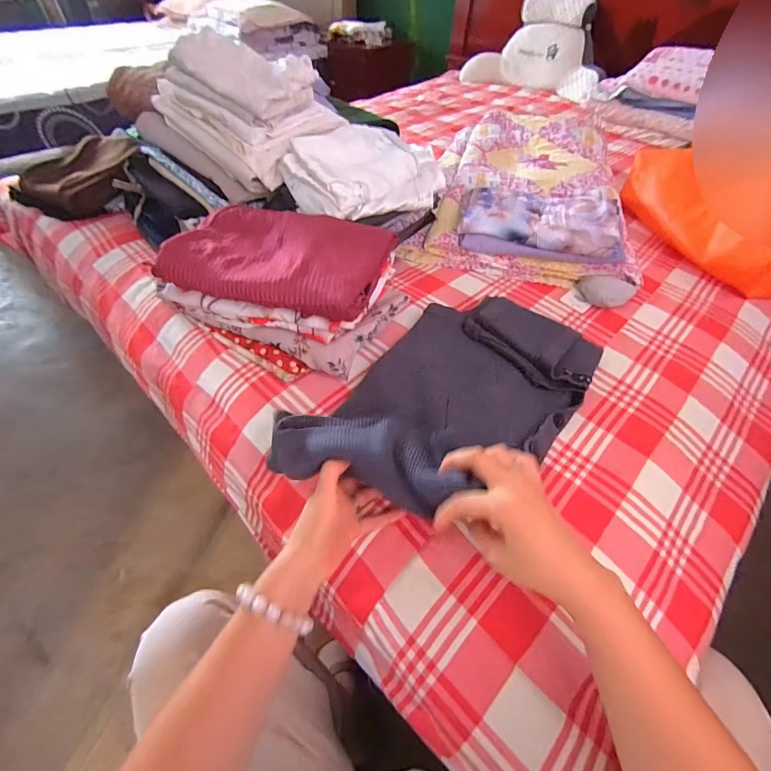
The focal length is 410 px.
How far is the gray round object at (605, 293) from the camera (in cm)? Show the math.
Endpoints: (574, 289), (636, 291)
True span ≈ 11.3 cm
Apparent span = √((636 - 574)² + (291 - 289)²) = 62 px
Depth = focal length · true span / apparent span = 410 · 11.3 / 62 = 74.7 cm
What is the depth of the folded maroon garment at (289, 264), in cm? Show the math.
Endpoints: (164, 242), (376, 285)
True span ≈ 34.1 cm
Apparent span = √((376 - 164)² + (285 - 242)²) = 216 px
Depth = focal length · true span / apparent span = 410 · 34.1 / 216 = 64.7 cm
